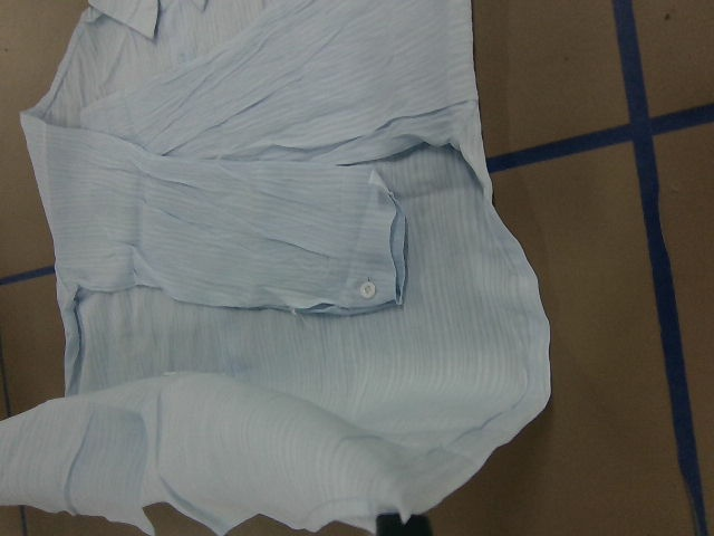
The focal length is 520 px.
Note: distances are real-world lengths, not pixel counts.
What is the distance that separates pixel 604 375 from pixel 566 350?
26mm

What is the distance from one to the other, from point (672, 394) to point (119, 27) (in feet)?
1.907

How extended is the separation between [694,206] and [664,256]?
0.031m

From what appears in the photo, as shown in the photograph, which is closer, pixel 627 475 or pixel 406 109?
pixel 627 475

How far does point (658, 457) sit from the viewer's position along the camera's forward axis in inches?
11.81

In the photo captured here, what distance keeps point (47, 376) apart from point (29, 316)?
0.268ft

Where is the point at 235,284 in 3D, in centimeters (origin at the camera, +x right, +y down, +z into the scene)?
(-11.0, 1.6, 46.4)

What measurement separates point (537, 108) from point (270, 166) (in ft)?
0.710

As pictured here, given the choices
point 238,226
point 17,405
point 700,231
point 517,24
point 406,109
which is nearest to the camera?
point 700,231

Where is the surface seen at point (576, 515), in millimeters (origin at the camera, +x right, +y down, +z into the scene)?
(138, 157, 326)

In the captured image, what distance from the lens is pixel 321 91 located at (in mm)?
404

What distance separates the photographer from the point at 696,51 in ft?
0.915

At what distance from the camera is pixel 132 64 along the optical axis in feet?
1.715

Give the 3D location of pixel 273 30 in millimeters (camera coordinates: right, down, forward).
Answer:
(-70, -194, 425)

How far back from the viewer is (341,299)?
40.4 centimetres

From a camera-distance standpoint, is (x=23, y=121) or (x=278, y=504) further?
(x=23, y=121)

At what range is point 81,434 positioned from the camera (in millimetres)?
296

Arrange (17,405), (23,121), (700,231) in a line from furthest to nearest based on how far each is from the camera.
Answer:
1. (17,405)
2. (23,121)
3. (700,231)

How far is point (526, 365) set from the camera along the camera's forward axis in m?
0.335

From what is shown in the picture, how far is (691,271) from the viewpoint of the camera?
286 millimetres

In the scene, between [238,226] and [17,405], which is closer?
[238,226]

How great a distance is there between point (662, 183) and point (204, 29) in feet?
1.298

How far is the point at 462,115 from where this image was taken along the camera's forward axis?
0.334 m
